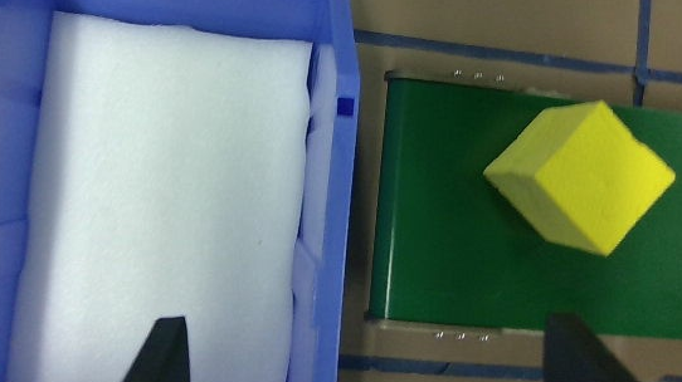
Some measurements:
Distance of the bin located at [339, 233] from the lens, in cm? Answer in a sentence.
The z-distance from the camera to the bin located at [339, 233] is 27.8 centimetres.
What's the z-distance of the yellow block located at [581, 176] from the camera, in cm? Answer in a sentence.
The range from the camera to the yellow block located at [581, 176] is 30.7 centimetres.
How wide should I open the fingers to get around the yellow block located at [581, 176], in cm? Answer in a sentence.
The yellow block located at [581, 176] is roughly 8.2 centimetres across.
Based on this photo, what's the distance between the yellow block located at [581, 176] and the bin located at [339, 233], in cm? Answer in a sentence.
The 3D distance between the yellow block located at [581, 176] and the bin located at [339, 233] comes to 13.4 centimetres.
